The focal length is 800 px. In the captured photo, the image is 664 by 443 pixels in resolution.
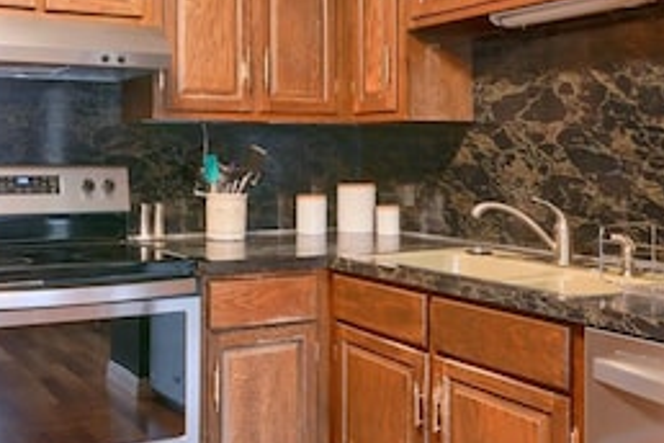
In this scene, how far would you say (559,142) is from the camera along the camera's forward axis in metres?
2.71

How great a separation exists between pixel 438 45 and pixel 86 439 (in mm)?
1786

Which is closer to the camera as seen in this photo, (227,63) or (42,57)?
(42,57)

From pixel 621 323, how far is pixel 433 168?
146 centimetres

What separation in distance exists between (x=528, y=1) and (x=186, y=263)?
1248 millimetres

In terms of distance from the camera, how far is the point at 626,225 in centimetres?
253

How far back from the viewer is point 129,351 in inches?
90.6

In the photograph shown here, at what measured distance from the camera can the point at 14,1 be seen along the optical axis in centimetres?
230

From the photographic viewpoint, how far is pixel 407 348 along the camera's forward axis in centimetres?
240

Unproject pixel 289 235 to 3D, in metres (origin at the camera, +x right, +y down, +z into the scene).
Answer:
(-0.18, 0.05, 3.18)

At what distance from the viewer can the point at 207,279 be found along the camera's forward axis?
2.44 m

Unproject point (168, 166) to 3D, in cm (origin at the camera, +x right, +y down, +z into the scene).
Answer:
(-63, -21, 296)

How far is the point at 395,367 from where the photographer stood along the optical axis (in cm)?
245

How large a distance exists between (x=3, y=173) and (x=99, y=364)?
781 mm

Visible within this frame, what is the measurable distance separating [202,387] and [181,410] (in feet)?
0.31

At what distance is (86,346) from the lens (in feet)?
7.26

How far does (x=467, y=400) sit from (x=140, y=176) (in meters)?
1.39

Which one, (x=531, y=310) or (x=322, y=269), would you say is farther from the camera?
(x=322, y=269)

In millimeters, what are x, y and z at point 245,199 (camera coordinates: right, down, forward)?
(-332, -84, 2956)

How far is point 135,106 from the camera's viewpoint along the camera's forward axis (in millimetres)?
2739
